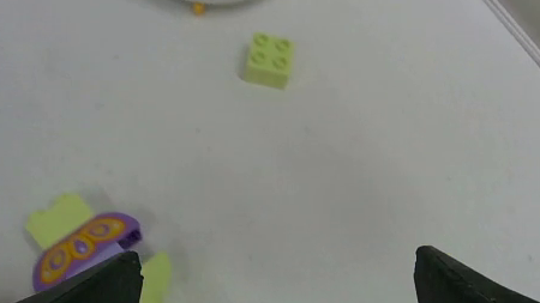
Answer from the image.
Input: What horizontal direction, left or right, takes the pale yellow-green lego at column 270, row 61 to the lilac printed lego at column 89, row 246 in this picture?
Output: left
Input: Will the fingertips stop short of the pale yellow-green lego at column 270, row 61 if the gripper is pushed forward 0.1 meters? (yes/no)
Output: yes
Input: The pale yellow-green lego at column 270, row 61 doesn't move. Which direction in the frame, up or down, does the lilac printed lego at column 89, row 246 have to travel to reach it?
Output: up
